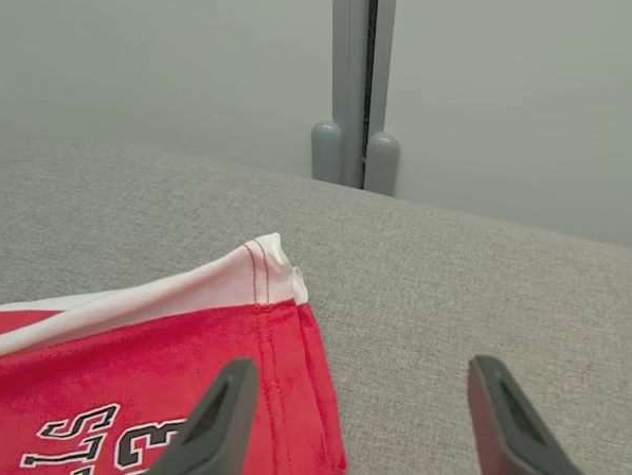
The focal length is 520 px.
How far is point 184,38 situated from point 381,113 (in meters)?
0.244

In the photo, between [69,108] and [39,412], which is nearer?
[39,412]

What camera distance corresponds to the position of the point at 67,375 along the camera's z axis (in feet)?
0.633

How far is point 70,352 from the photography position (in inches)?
7.58

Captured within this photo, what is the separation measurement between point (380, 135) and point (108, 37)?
0.351 meters

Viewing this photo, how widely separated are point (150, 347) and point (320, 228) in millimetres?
122

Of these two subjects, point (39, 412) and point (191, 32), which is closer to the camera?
point (39, 412)

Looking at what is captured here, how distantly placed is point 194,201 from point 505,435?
0.255 meters

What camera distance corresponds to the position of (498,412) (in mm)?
88

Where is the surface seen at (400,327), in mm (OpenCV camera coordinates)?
(38, 40, 231)

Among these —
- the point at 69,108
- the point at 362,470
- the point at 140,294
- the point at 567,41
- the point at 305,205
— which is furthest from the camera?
the point at 69,108

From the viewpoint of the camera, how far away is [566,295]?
0.255m

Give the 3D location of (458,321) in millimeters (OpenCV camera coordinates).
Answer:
(66, 38, 235)

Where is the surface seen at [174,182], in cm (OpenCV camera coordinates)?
(-8.4, -3.1, 32.7)

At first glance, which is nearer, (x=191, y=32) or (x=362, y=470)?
(x=362, y=470)

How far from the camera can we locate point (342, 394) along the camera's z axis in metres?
0.198

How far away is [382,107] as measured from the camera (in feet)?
2.061

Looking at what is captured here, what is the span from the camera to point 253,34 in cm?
62.8

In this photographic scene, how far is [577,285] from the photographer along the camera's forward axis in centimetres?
26.2

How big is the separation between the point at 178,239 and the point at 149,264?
2.4 cm

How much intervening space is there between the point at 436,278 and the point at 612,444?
4.36 inches

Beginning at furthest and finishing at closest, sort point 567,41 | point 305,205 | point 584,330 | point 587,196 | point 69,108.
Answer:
point 69,108, point 587,196, point 567,41, point 305,205, point 584,330

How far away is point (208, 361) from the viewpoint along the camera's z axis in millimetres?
197
